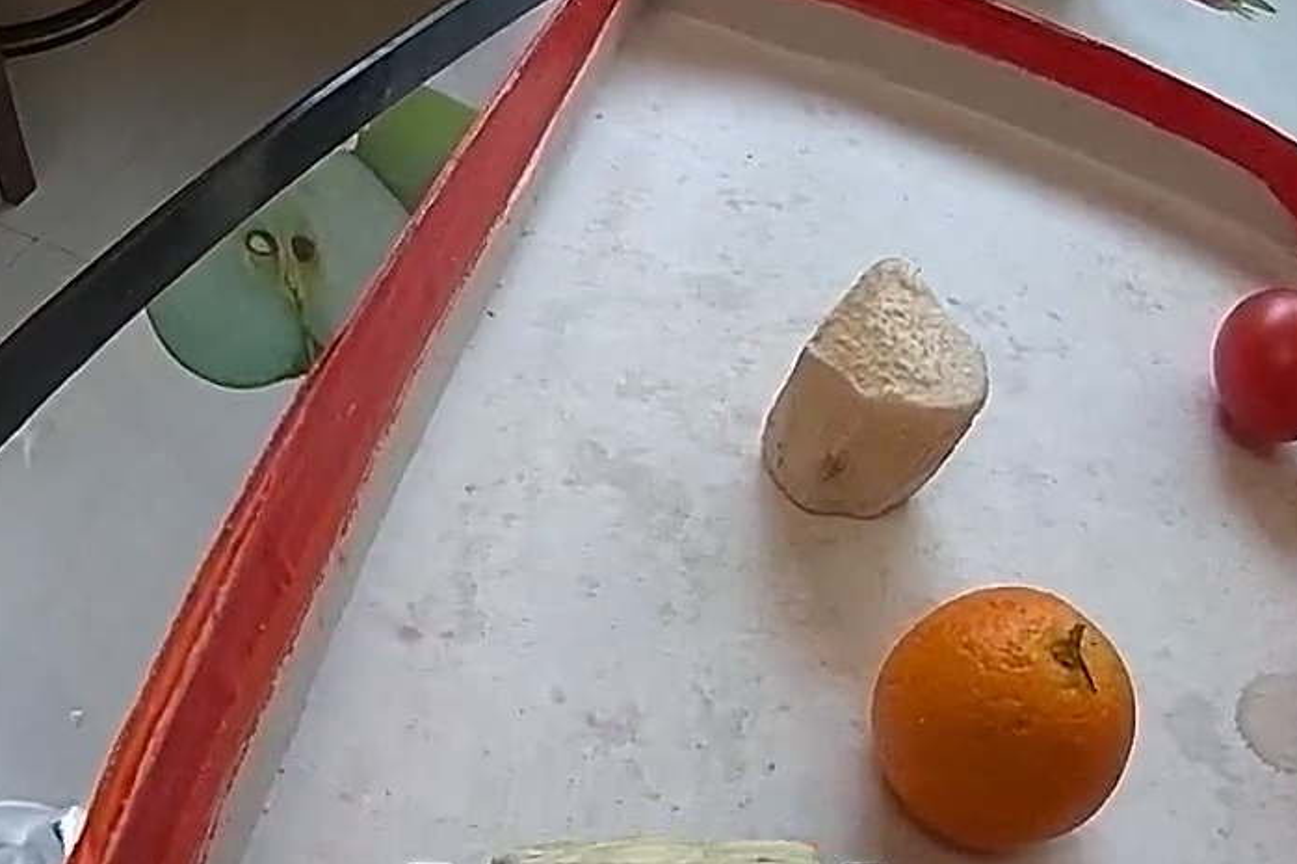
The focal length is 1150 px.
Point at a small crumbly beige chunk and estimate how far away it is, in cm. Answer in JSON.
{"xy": [881, 392], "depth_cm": 15.8}
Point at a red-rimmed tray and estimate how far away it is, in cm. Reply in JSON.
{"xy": [199, 779], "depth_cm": 12.0}
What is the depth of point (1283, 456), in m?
0.22
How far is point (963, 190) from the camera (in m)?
0.24
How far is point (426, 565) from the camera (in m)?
0.16
